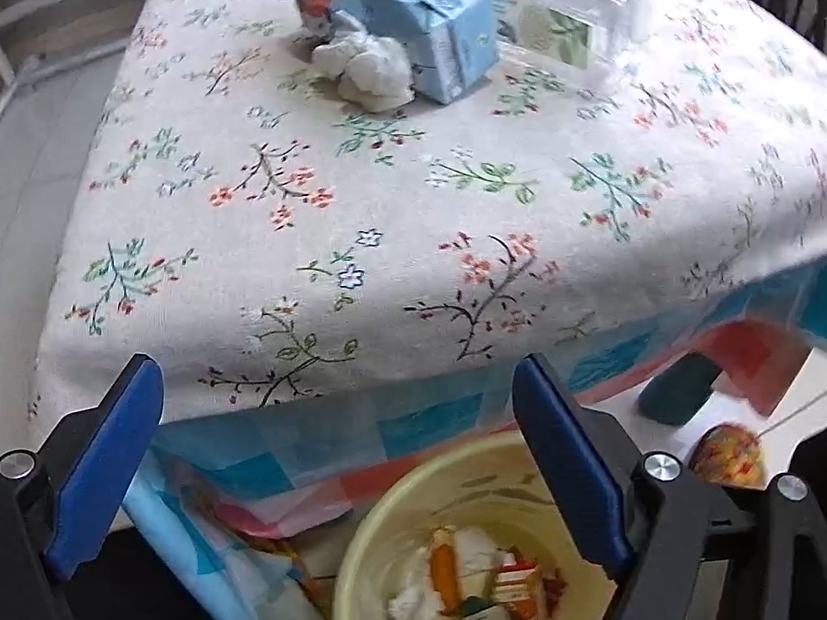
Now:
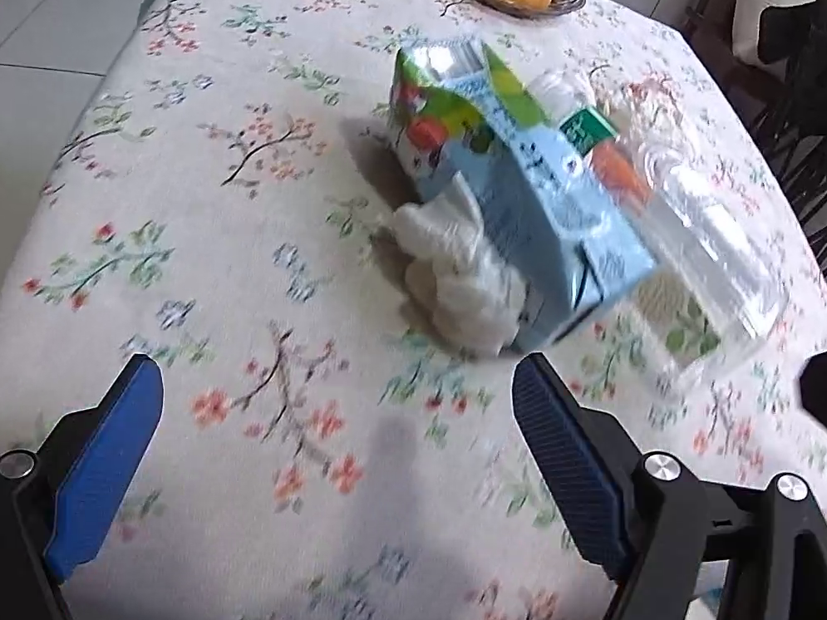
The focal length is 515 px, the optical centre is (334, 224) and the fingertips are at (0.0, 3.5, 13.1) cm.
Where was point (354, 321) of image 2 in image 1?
[309, 125]
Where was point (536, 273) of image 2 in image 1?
[402, 32]
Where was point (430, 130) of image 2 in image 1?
[320, 2]
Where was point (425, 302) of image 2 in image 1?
[355, 98]
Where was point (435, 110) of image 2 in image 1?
out of view
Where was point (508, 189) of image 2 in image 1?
[372, 2]
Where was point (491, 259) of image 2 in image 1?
[372, 40]
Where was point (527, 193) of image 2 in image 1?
out of view
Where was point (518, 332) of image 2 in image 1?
[414, 76]
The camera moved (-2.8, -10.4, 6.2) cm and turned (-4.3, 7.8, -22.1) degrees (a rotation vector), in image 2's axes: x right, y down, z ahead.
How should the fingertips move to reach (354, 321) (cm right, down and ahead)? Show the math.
Match in image 1: (309, 125)
Lens distortion: small
Without the rotation = (309, 125) rotated by (4.3, -7.8, 22.1) degrees = (287, 68)
Parallax in y = 68 - 321 = -253 px
Pixels from centre = 68 - 224 = -156 px
Depth = (focal length × move down - pixels from centre × move ahead) / parallax = (515 × (-10.4) - (-156) × 6.2) / (-253) = (-5356 - (-967.2)) / (-253) = -4388.8 / (-253) = 17.3 cm
Right of the camera = (x - centre x) × depth / focal length = (354 - 334) × 17.3 / 515 = 0.7 cm
Down from the camera = (y - centre y) × depth / focal length = (321 - 224) × 17.3 / 515 = 3.3 cm
Offset = (right, down, depth) - fingertips = (0.7, 3.3, 17.3) - (0.0, 3.5, 13.1) = (0.7, -0.2, 4.2) cm
Between the fingers? no
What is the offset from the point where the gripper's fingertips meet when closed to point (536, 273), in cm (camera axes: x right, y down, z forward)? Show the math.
Match in image 1: (402, 32)
Lens distortion: small
Without the rotation = (402, 32) rotated by (4.3, -7.8, 22.1) degrees = (409, 19)
Parallax in y = 19 - 273 = -254 px
Pixels from centre = 19 - 224 = -205 px
Depth = (focal length × move down - pixels from centre × move ahead) / parallax = (515 × (-10.4) - (-205) × 6.2) / (-254) = (-5356 - (-1271)) / (-254) = -4085 / (-254) = 16.1 cm
Right of the camera ≈ 6.7 cm
Down from the camera ≈ 1.6 cm
Offset = (right, down, depth) - fingertips = (6.7, 1.6, 16.1) - (0.0, 3.5, 13.1) = (6.7, -1.9, 3.0) cm
Between the fingers? no
